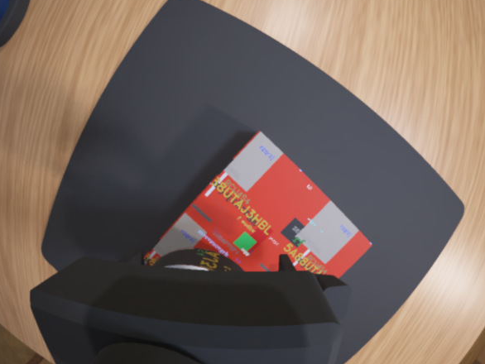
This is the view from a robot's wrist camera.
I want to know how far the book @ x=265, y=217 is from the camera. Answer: about 0.164 meters
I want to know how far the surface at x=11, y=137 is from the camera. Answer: about 0.191 meters
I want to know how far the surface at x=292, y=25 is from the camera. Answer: about 0.171 meters
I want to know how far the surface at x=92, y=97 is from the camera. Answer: about 0.183 meters
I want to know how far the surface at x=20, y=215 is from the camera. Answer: about 0.202 meters
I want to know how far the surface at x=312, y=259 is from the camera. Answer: about 0.167 meters
